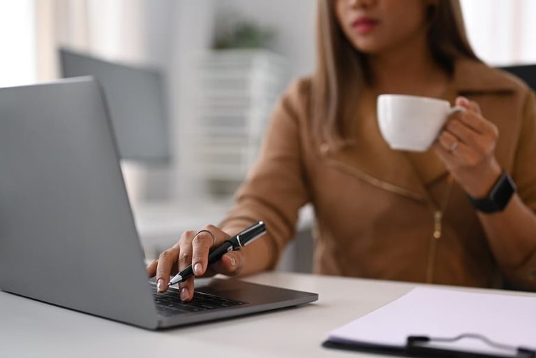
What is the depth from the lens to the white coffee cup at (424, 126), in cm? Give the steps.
Edge pixels: (376, 101), (461, 109)
Actual size across the view: about 12.0 cm
Size in pixels = sqrt((461 - 376)^2 + (109 - 101)^2) = 85 px
Focal length: about 670 px
Depth = focal length * actual size / size in pixels = 670 * 12.0 / 85 = 94.6 cm
